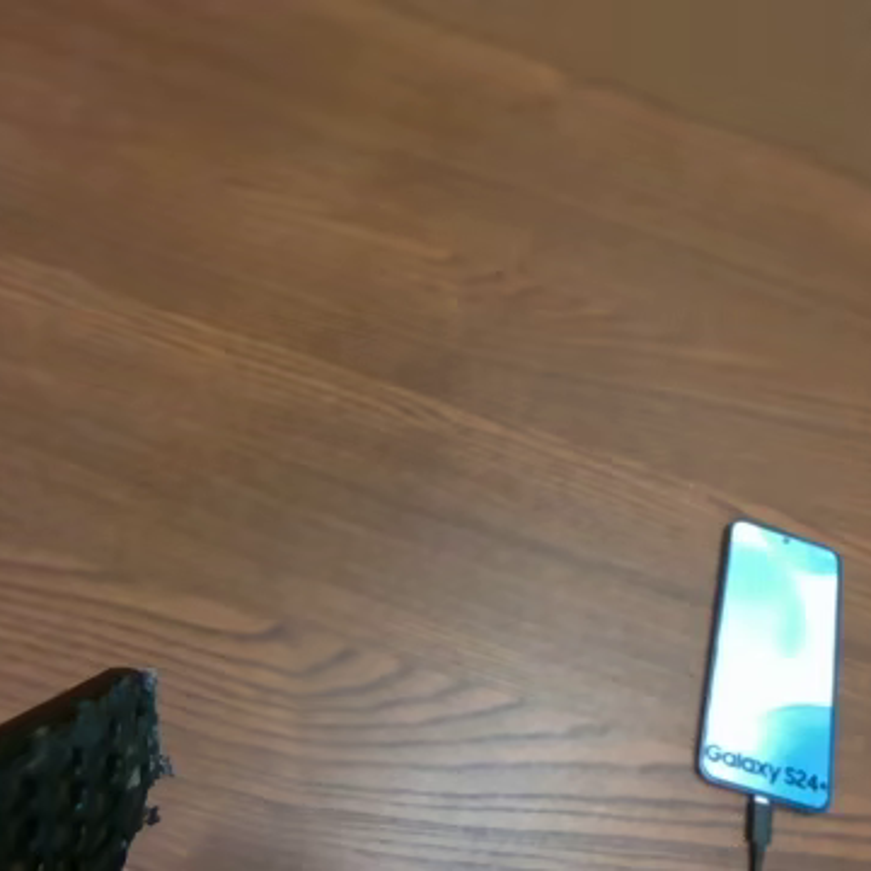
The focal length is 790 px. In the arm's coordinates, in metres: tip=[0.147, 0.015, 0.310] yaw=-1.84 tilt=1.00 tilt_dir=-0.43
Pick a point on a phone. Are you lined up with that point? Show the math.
Phone: pixel (768, 710)
Where the gripper would land if lowered vertically: (356, 844)
Error right in the picture ≈ 0.217 m
Error up in the picture ≈ 0.072 m
Picture right, in the arm's axes = (cos(yaw), sin(yaw)) = (cos(-1.84), sin(-1.84)) = (-0.266, -0.964)
Picture up, in the arm's axes = (-sin(yaw), cos(yaw)) = (0.964, -0.266)
Move = error right × picture right + error up × picture up = 0.217 × (-0.266, -0.964) + 0.072 × (0.964, -0.266) = (0.012, -0.228) m
New position = tip + move = (0.147, 0.015) + (0.012, -0.228) = (0.159, -0.213) m
Length of the move = √(0.012² + (-0.228)²) = 0.228 m
Lined up (within 0.02 m)? 0.228 ≥ 0.02, so no
